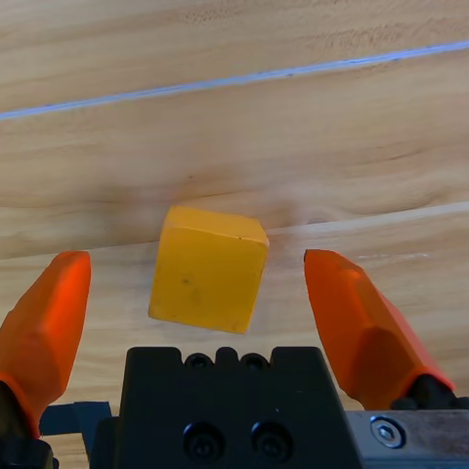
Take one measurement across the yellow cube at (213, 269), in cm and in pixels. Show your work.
True size ≈ 4.0 cm
Edges: (157, 260), (260, 278)
Size in pixels = √((260 - 157)² + (278 - 260)²) = 105 px
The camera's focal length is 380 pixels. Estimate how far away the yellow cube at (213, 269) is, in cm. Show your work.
Distance from the camera = focal length × true size / size in pixels = 380 × 4.0 / 105 = 14.5 cm
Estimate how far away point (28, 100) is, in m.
0.167
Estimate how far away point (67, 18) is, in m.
0.157
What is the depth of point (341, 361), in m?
0.116
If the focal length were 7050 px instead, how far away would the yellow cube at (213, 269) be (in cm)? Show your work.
Distance from the camera = focal length × true size / size in pixels = 7050 × 4.0 / 105 = 268.6 cm
